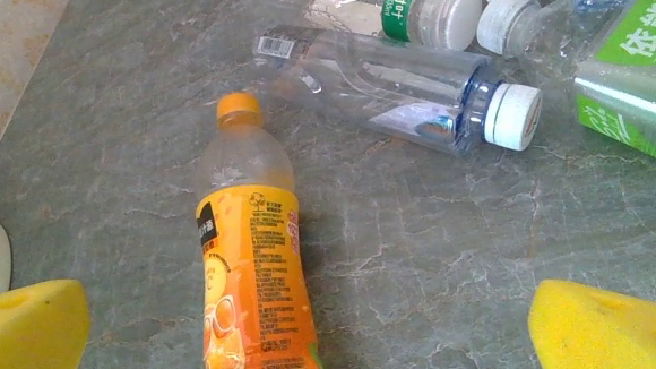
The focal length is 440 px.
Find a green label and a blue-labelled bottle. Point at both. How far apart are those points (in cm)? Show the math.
Green label: at (397, 1), depth ≈ 26.5 cm
Blue-labelled bottle: at (440, 99), depth ≈ 22.3 cm
Difference across the image ≈ 6.3 cm
Depth difference = 26.5 - 22.3 = 4.2 cm
Straight-line distance = sqrt(difference across the image^2 + depth difference^2) = sqrt(6.3^2 + 4.2^2) = 7.6 cm
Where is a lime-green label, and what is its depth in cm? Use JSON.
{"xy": [636, 44], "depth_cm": 18.0}
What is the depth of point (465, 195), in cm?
24.6
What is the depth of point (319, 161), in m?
0.305
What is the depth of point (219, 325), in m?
0.219
